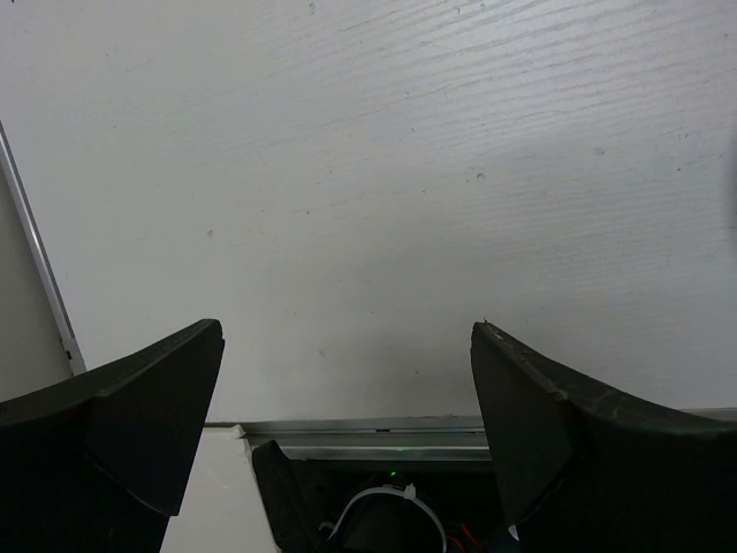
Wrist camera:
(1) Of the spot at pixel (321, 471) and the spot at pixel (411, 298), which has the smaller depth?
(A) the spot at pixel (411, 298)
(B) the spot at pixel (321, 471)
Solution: A
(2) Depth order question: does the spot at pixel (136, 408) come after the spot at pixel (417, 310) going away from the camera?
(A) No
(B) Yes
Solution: A
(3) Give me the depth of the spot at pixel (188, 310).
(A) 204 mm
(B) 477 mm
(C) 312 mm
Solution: C
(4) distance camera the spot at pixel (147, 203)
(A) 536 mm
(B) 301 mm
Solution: B
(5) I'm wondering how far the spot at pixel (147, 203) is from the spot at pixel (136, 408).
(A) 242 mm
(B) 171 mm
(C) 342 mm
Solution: A
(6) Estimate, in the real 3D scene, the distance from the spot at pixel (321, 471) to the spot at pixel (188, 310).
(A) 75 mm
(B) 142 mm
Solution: B
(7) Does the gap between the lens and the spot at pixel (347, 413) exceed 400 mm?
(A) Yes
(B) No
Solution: B
